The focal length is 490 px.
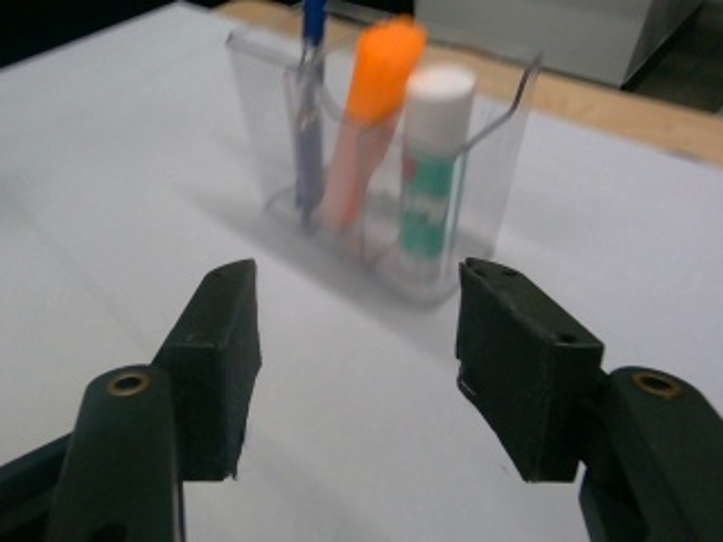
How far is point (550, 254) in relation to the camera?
0.858 feet

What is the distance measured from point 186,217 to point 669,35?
1.98m

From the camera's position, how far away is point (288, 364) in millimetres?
217

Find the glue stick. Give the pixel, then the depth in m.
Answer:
(430, 159), 0.183 m

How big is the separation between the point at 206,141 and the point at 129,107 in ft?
0.33

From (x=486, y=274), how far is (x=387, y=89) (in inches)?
5.18

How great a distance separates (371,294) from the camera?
245 millimetres

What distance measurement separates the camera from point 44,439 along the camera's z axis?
193mm

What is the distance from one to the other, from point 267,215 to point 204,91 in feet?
0.61

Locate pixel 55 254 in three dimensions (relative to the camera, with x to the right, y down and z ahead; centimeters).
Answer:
(-18.1, -1.0, 27.3)

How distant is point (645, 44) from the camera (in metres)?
1.53

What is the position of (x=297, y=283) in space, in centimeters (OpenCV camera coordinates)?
(-3.4, 0.6, 25.1)

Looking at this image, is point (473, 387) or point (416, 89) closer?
point (473, 387)

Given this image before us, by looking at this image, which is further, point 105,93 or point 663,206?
point 105,93

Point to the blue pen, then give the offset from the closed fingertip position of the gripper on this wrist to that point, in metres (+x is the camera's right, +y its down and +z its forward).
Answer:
(310,102), offset (-0.020, -0.077, 0.093)

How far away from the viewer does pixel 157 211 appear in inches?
11.70

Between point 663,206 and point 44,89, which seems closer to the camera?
point 663,206

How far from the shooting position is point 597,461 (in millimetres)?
73

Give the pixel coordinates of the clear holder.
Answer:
(380, 170)

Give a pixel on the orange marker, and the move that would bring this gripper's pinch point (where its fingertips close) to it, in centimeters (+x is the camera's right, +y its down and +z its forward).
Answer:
(376, 93), offset (0.8, -7.9, 9.1)

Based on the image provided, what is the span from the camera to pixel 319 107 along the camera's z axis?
20.4cm
